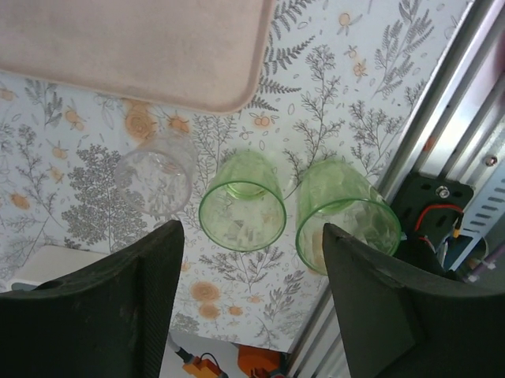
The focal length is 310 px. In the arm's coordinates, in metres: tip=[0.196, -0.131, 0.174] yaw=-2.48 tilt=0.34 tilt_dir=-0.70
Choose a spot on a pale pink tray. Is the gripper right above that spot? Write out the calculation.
Pale pink tray: at (190, 54)
Going straight down, the gripper lands at: (266, 119)
Gap right in the picture ≈ -0.066 m
Gap up in the picture ≈ 0.058 m
Picture right, in the arm's axes = (cos(yaw), sin(yaw)) = (cos(-2.48), sin(-2.48)) = (-0.789, -0.614)
Picture up, in the arm's axes = (-sin(yaw), cos(yaw)) = (0.614, -0.789)
Move = gap right × picture right + gap up × picture up = -0.066 × (-0.789, -0.614) + 0.058 × (0.614, -0.789) = (0.088, -0.005) m
New position = tip + move = (0.196, -0.131) + (0.088, -0.005) = (0.284, -0.136) m
Length of the move = √(0.088² + (-0.005)²) = 0.088 m
Lined up (within 0.02 m)? 0.088 ≥ 0.02, so no
